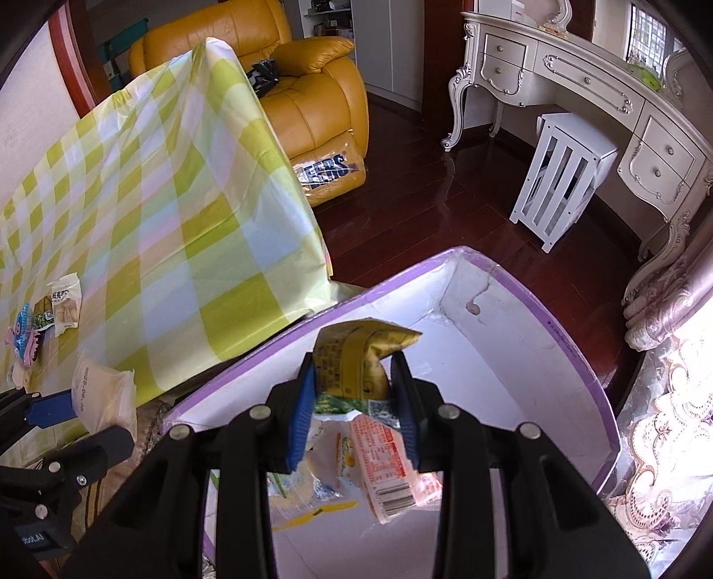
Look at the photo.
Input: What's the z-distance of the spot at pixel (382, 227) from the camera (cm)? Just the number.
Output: 101.1
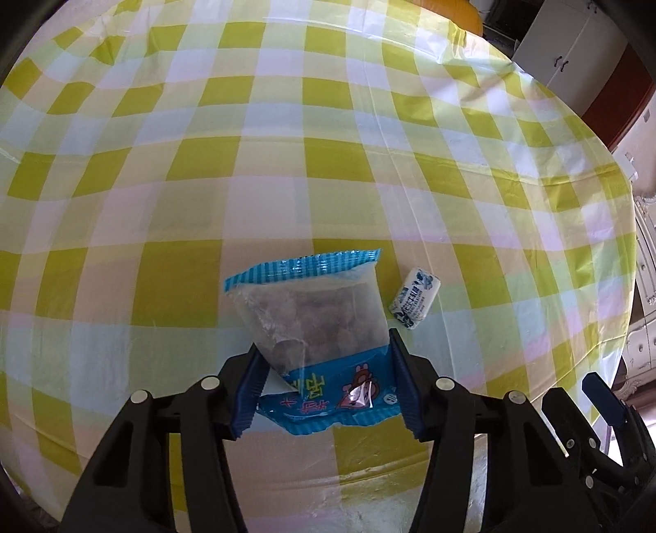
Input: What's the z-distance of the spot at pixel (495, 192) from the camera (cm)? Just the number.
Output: 23.5
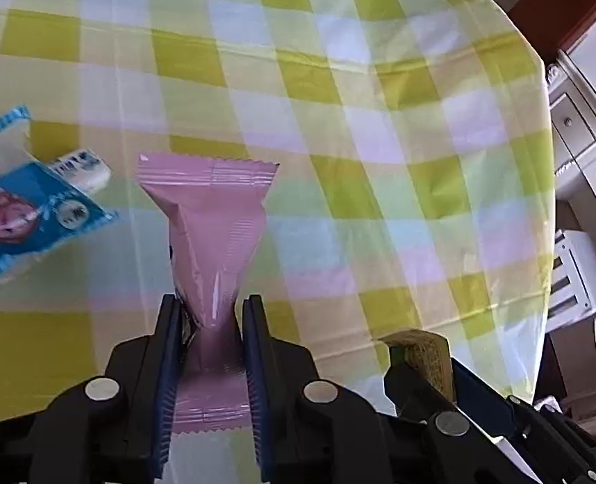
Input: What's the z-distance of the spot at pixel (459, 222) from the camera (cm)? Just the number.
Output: 38.2
